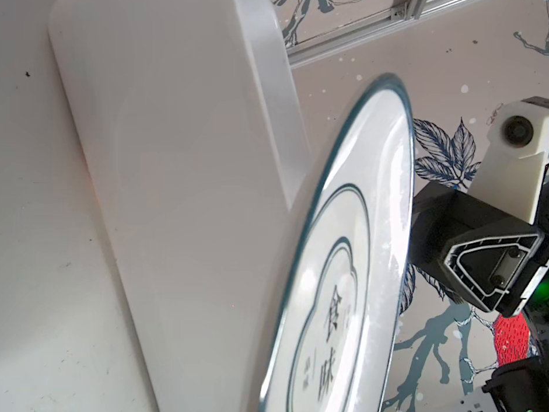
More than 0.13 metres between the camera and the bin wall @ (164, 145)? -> yep
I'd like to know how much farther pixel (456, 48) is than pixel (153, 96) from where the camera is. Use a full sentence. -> The range offset of pixel (456, 48) beyond pixel (153, 96) is 0.686 metres.
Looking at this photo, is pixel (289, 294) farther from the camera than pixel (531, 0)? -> nope
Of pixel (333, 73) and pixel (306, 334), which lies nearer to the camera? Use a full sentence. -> From the camera's viewpoint, the closer of pixel (333, 73) and pixel (306, 334) is pixel (306, 334).
